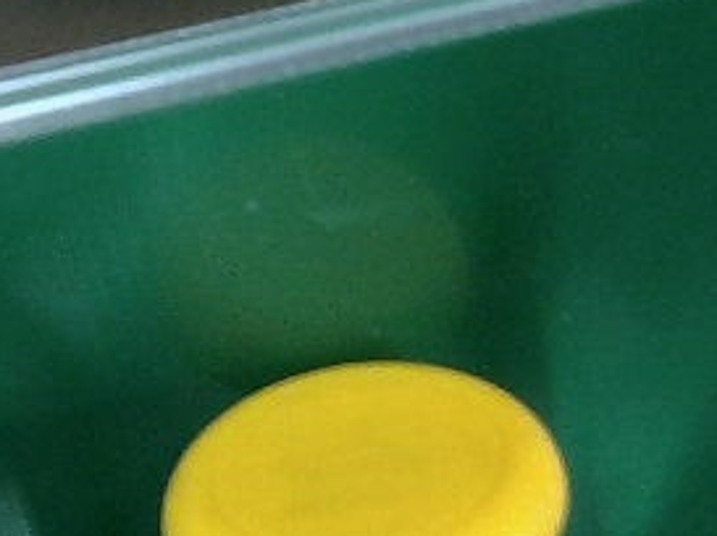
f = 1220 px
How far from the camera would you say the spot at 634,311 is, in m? around 0.137 meters
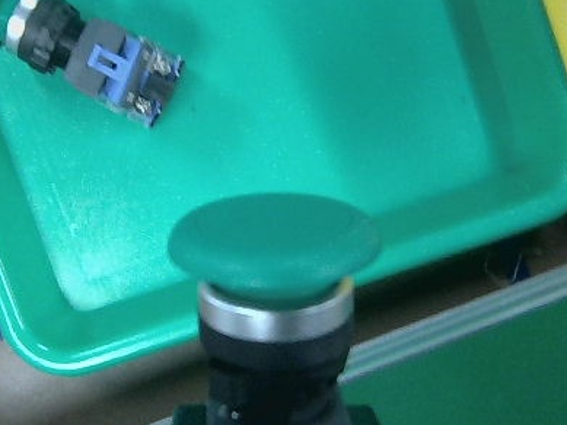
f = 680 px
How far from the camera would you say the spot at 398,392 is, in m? around 0.238 meters
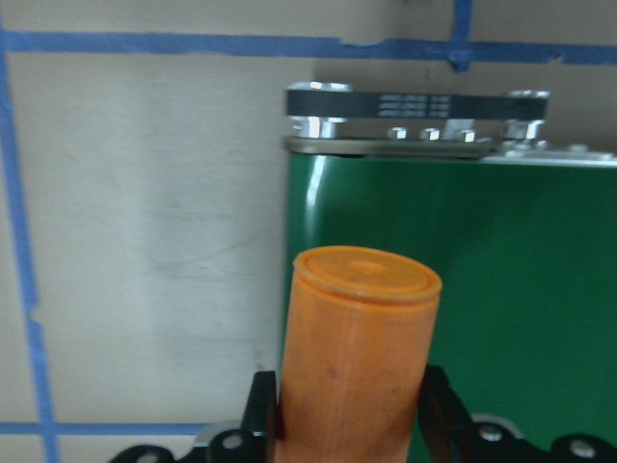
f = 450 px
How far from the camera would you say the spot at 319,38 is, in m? around 0.231 meters
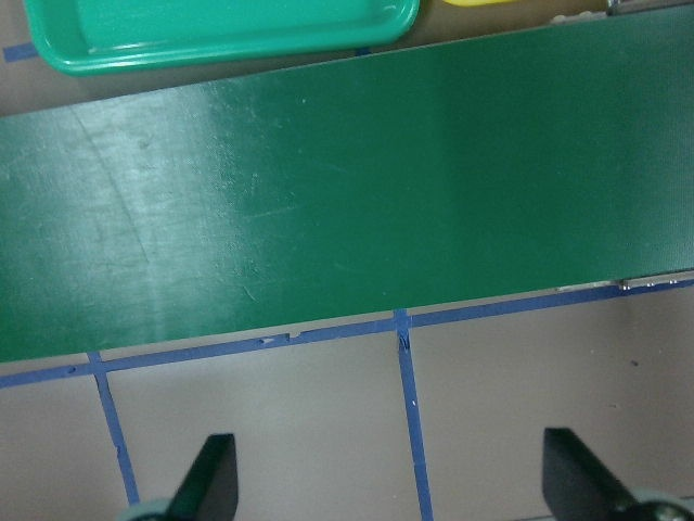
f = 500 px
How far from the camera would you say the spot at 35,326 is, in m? around 0.323 meters
